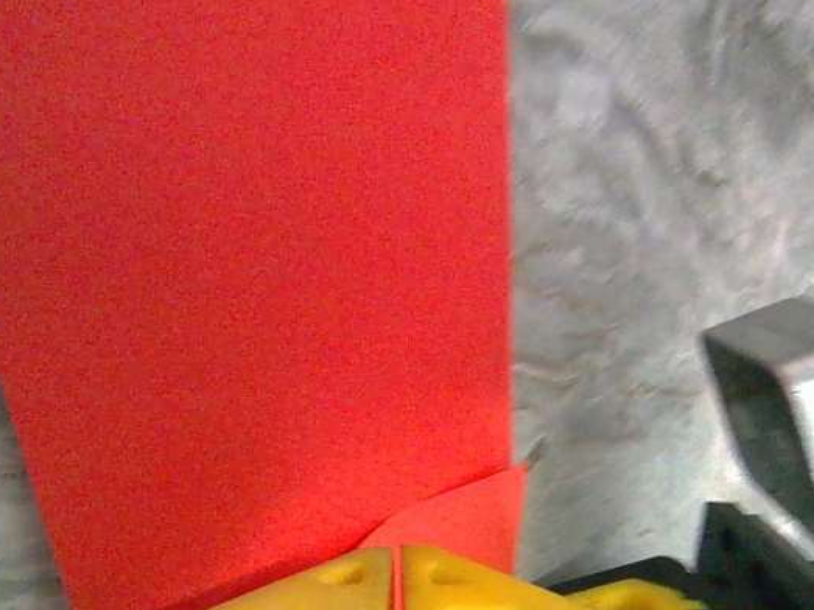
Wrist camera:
- Please check if the fingers are aligned to the red sheet at (228, 185) within 27 millimetres. Reply YES or NO.
- NO
